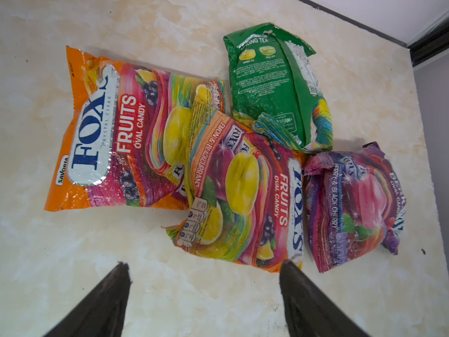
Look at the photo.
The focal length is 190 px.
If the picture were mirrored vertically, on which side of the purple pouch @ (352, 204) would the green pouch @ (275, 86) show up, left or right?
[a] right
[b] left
[b]

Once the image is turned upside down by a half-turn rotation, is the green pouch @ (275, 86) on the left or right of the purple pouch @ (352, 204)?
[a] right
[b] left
[a]

